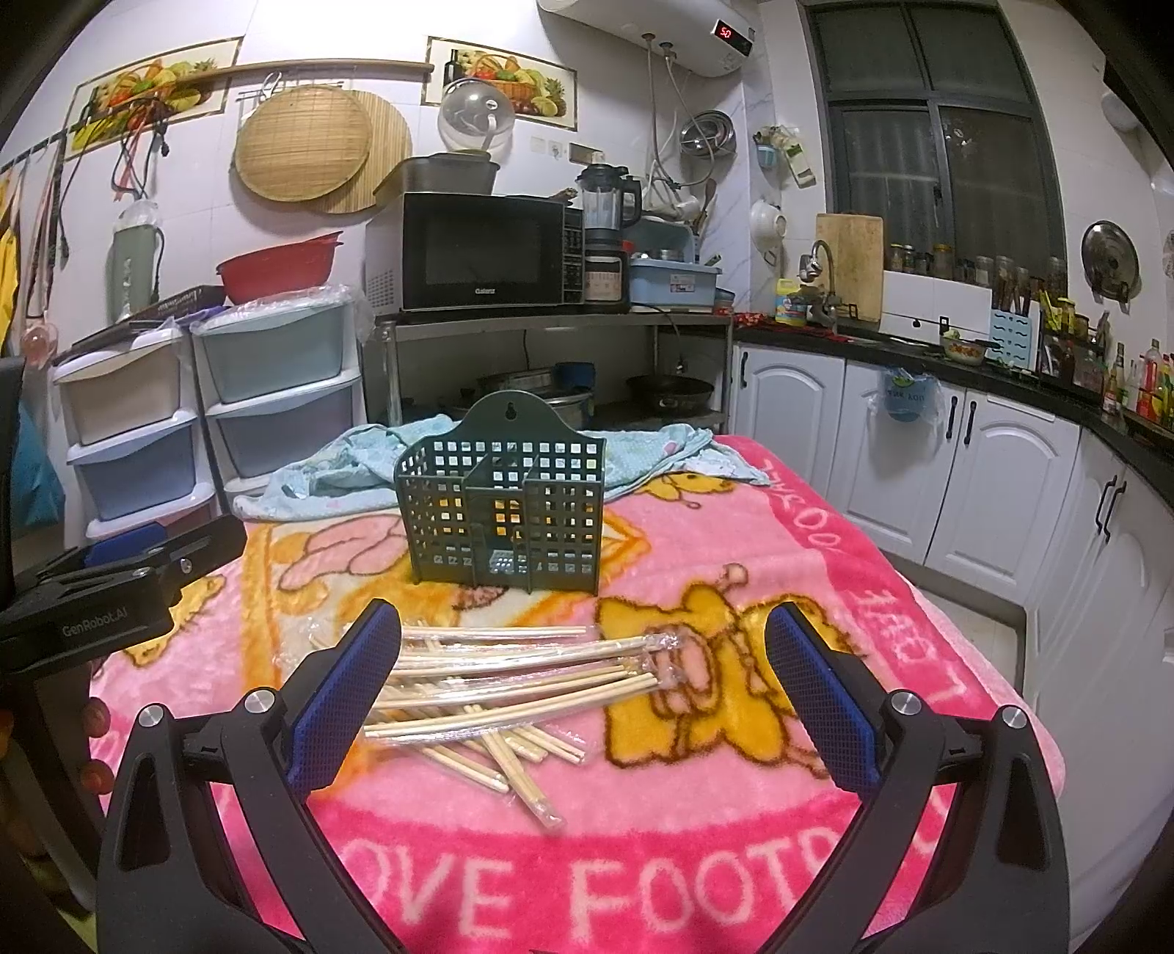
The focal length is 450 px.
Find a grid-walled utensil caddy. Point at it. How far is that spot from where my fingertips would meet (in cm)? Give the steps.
Where the fingertips would meet: at (586, 606), depth ~ 12.9 cm
Grid-walled utensil caddy: at (499, 498), depth ~ 35.5 cm
Ahead = object depth - fingertip depth = 35.5 - 12.9 = 22.6 cm
Right of the fingertips ~ -6.7 cm
Down from the fingertips ~ -2.3 cm
Straight-line distance = sqrt(ahead**2 + right**2 + down**2) = sqrt(22.6**2 + (-6.7)**2 + (-2.3)**2) = 23.7 cm
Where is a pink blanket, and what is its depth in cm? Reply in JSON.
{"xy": [703, 813], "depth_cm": 18.7}
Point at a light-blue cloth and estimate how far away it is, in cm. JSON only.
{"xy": [348, 475], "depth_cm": 55.8}
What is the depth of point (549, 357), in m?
1.465
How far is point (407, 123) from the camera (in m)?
0.886
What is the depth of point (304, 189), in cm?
78.5
